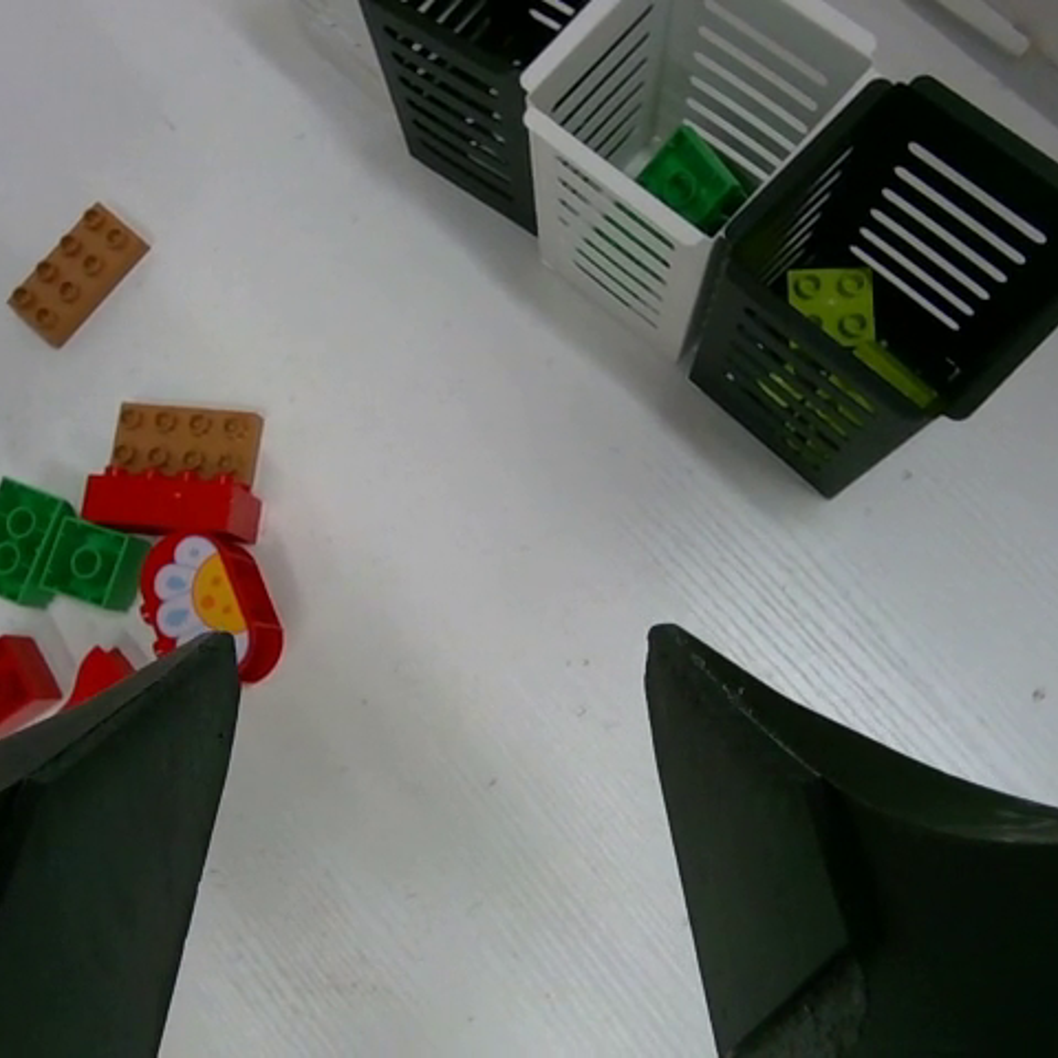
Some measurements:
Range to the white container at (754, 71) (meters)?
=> Estimated at 0.296 m.
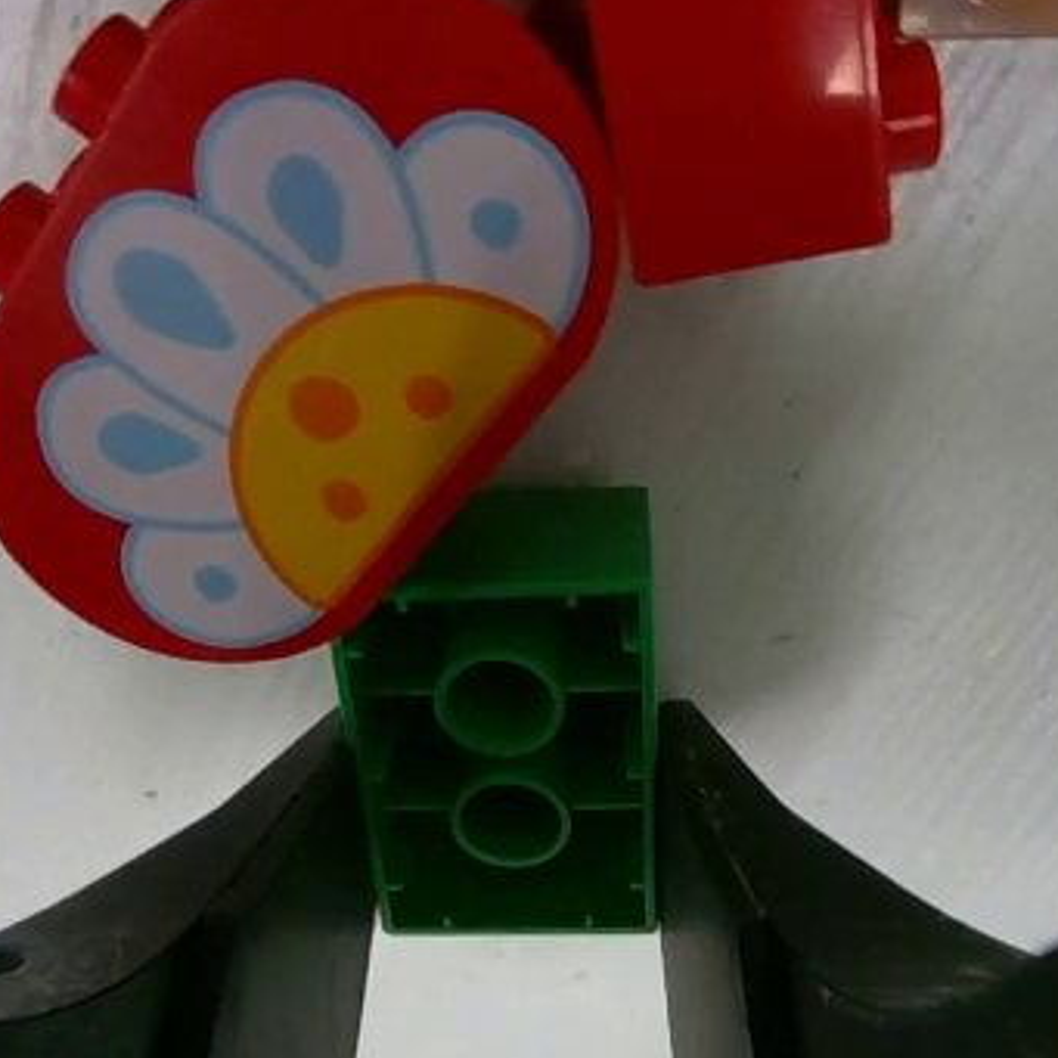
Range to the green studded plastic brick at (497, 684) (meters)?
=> Estimated at 0.130 m.
